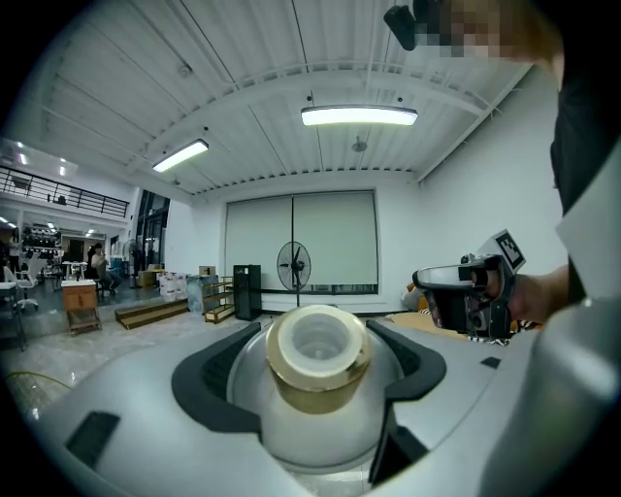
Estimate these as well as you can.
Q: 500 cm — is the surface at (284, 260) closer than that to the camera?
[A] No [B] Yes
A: B
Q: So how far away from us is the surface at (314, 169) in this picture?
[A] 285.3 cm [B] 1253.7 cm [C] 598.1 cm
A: A
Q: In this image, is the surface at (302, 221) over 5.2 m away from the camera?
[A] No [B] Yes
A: A
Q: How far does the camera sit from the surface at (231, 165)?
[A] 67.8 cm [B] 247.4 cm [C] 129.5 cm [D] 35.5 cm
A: B
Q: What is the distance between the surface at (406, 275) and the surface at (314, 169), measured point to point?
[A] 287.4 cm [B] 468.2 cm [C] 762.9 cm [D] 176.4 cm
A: A
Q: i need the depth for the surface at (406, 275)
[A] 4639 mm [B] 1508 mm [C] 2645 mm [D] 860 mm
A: C
